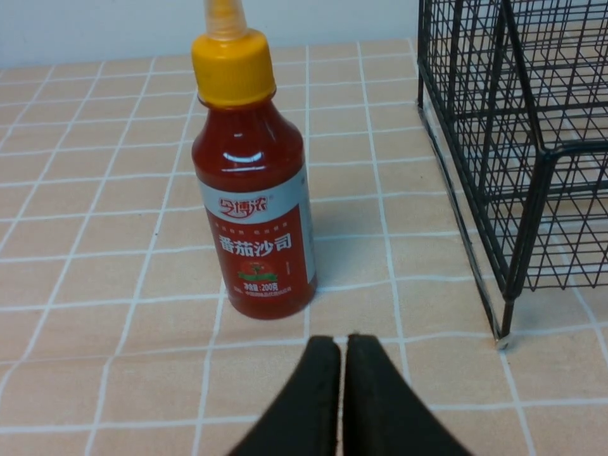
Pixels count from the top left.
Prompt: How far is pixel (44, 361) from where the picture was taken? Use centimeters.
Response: Somewhere near 30.1 centimeters.

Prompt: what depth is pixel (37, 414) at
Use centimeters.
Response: The depth is 27.7 centimeters.

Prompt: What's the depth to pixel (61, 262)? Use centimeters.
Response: I'd estimate 36.0 centimeters.

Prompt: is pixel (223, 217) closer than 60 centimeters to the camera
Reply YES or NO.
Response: YES

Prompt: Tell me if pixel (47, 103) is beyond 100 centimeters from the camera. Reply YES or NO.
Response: NO

